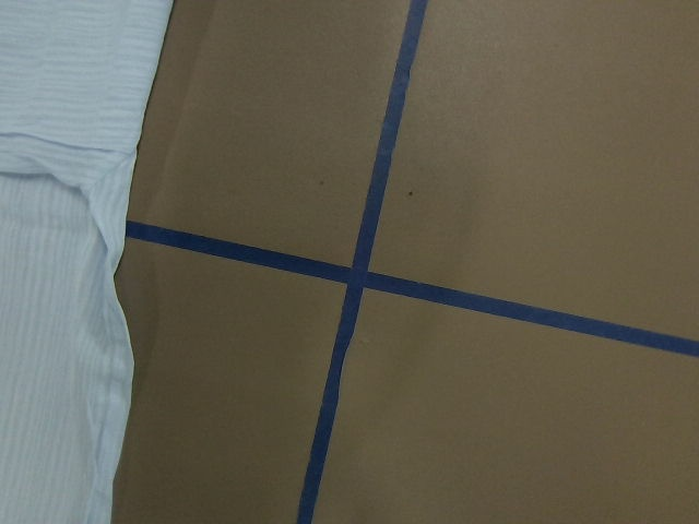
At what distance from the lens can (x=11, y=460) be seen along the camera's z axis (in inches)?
11.62

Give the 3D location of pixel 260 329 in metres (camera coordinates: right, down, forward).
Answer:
(-0.054, 0.041, 0.302)

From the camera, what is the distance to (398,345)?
305 mm

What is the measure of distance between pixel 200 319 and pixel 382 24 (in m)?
0.21

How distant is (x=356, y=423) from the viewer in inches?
11.96

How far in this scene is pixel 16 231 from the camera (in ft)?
0.97

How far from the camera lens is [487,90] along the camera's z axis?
0.31m

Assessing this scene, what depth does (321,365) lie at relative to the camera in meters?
0.30

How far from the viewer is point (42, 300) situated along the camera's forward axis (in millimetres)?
296

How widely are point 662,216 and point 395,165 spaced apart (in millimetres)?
169

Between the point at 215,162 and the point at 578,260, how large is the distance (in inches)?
9.00

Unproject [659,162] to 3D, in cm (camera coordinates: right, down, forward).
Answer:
(19.2, -6.1, 31.3)

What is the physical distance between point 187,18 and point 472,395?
28.6cm

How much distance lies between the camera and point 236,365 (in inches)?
11.87

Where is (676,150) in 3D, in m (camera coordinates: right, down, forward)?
(0.203, -0.069, 0.314)

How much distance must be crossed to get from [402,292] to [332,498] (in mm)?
131

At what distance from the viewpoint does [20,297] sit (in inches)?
11.63

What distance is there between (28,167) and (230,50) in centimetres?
13.6
